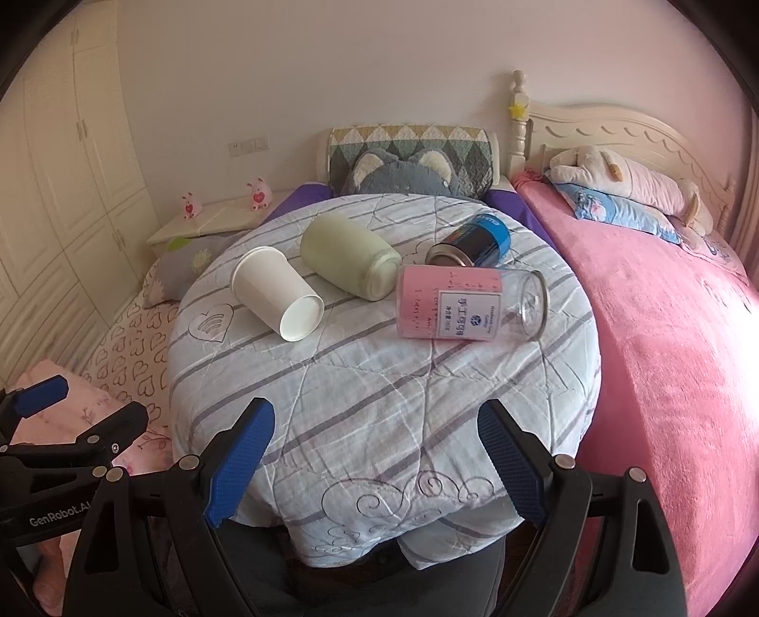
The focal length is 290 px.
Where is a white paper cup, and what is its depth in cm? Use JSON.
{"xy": [264, 281], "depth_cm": 27.1}
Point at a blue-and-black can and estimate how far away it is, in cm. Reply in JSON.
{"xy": [480, 243], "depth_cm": 29.6}
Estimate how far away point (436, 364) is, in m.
0.25
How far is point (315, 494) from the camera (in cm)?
18.7
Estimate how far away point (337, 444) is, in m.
0.21
